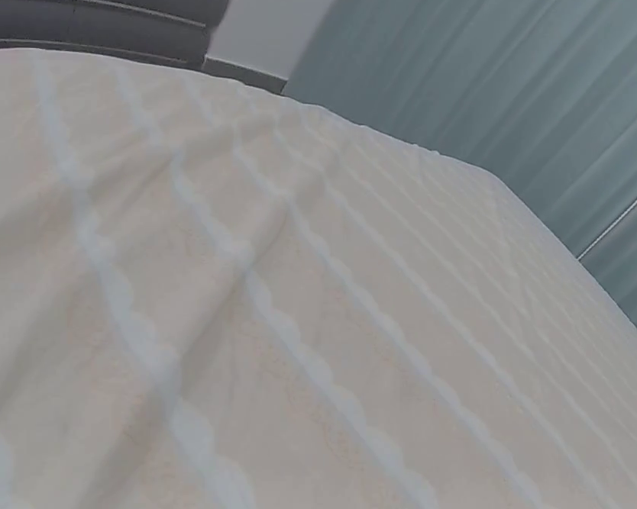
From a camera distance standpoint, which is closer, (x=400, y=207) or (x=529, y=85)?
(x=400, y=207)

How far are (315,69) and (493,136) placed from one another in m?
1.022

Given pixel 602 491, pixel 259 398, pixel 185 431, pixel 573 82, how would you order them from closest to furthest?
1. pixel 185 431
2. pixel 259 398
3. pixel 602 491
4. pixel 573 82

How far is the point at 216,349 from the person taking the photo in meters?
0.189

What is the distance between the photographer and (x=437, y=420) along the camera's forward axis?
0.213 m

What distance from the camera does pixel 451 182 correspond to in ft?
2.274

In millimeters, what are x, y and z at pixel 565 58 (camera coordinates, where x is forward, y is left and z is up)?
(1172, -776, 729)

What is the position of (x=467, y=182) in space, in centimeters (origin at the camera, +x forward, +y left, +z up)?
(76.9, -28.6, 15.3)

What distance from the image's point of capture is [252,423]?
16.5cm

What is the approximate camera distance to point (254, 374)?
18.7 cm

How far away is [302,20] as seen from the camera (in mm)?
1936

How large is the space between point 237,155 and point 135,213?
0.449 ft

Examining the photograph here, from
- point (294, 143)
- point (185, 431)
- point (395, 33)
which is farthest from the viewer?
point (395, 33)

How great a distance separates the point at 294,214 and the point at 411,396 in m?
0.171

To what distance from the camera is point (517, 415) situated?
25.2cm

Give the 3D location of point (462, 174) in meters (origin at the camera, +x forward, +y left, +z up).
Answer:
(0.818, -0.293, 0.180)

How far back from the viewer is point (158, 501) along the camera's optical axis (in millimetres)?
123

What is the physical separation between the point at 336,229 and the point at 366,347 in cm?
12.7

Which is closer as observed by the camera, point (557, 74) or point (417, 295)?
point (417, 295)

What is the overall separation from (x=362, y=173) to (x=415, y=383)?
0.989 feet

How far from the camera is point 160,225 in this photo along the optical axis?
0.788ft

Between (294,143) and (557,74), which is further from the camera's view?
(557,74)

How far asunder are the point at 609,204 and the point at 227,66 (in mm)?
1756
